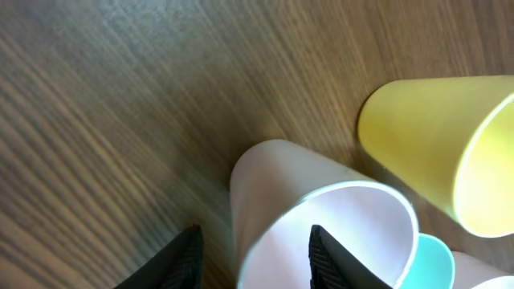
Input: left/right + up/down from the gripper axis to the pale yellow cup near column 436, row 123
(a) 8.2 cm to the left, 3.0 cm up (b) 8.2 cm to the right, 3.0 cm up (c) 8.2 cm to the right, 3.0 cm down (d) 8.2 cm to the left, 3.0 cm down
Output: b
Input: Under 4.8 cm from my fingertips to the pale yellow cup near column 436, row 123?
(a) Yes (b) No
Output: b
